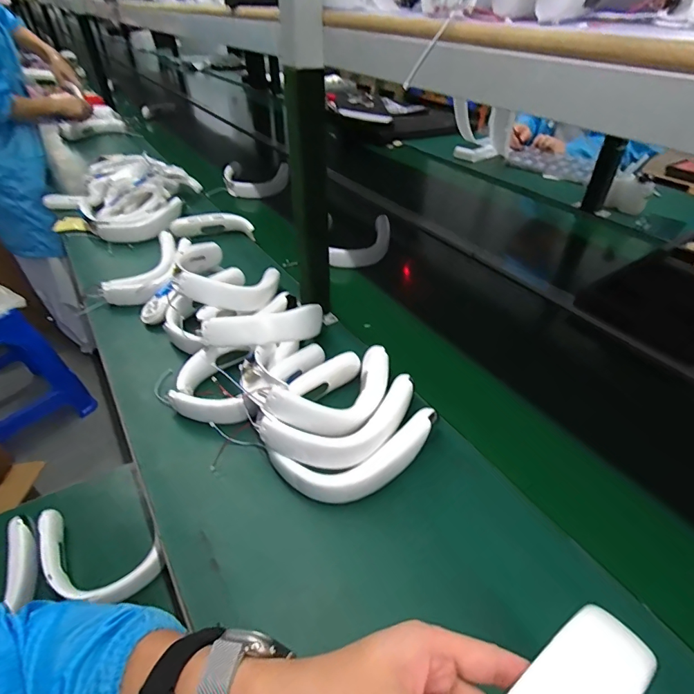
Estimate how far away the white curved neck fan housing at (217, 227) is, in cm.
104.2
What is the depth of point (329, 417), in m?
0.561
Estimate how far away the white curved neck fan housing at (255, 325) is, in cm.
63.5
